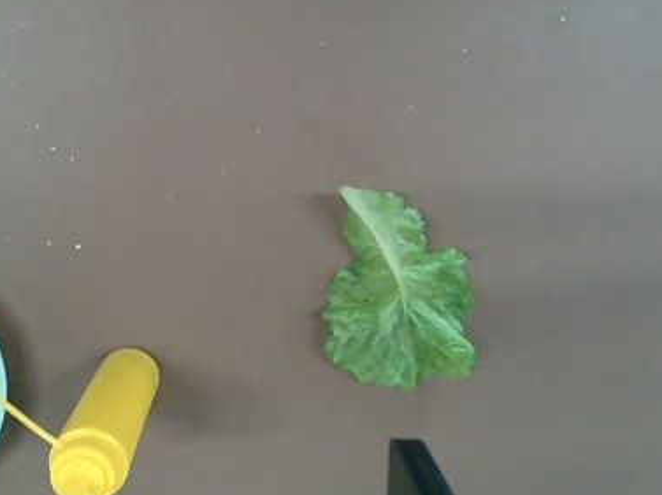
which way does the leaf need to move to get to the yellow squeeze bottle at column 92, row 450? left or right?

left

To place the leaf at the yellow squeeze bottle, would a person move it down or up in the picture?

down

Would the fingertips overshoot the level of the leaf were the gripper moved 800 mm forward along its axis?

Yes.

